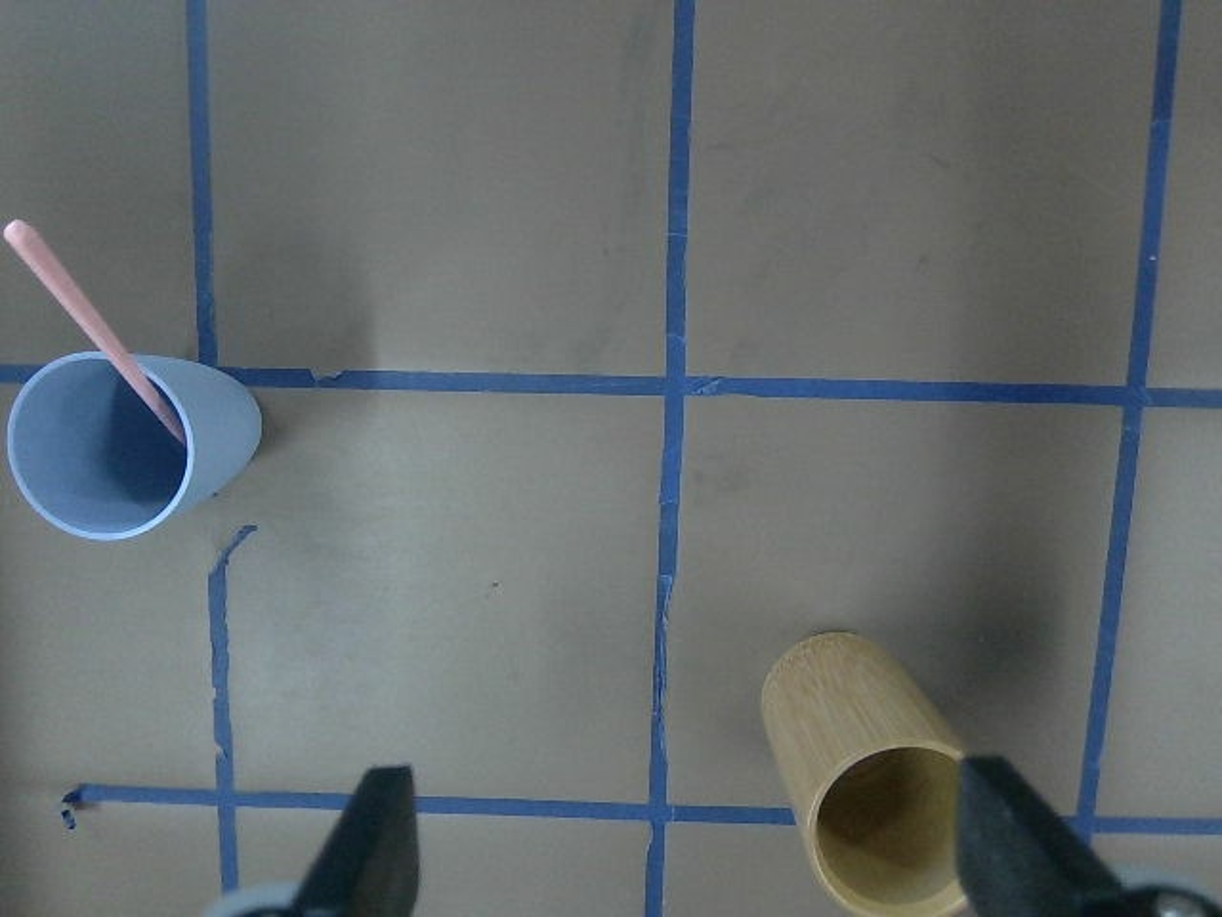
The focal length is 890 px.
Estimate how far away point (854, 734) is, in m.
0.369
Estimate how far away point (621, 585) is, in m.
0.476
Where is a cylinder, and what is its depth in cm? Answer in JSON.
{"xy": [867, 753], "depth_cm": 35.4}
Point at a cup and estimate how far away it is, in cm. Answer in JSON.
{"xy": [104, 472], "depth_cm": 41.6}
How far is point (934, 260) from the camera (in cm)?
44.6
